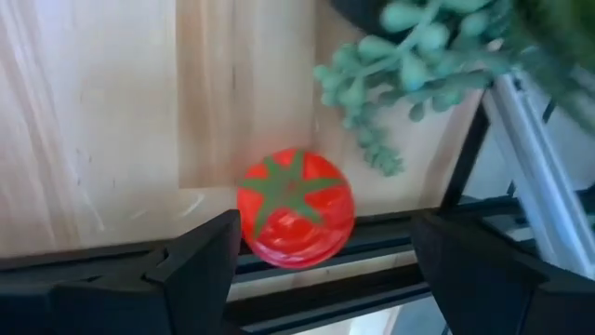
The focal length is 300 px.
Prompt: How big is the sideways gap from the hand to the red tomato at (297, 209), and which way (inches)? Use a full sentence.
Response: Measured left/right from the fingertips, the red tomato at (297, 209) sits 0.5 inches to the left.

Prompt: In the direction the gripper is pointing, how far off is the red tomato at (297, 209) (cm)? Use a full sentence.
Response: The red tomato at (297, 209) lies ahead of the gripper tips, along the gripper axis, by 1.9 centimeters.

